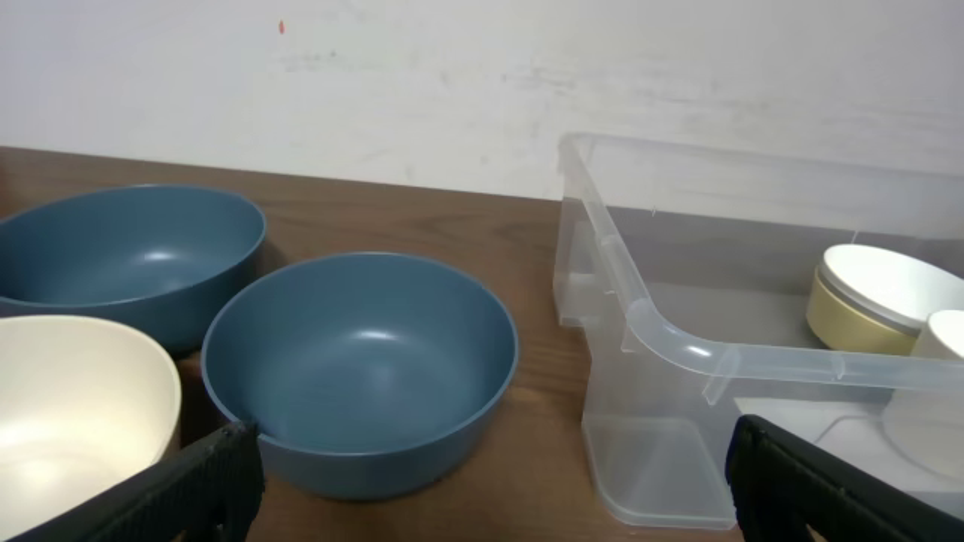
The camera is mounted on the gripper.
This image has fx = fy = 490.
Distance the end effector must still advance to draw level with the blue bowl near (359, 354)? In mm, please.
210 millimeters

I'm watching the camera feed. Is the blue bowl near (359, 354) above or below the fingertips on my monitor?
above

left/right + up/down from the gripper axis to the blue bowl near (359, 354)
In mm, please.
left: 88 millimeters, down: 130 millimeters

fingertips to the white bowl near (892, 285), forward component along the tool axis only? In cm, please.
27.1 centimeters

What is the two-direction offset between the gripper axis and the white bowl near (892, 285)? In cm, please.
right: 32.2 centimeters, down: 10.6 centimeters

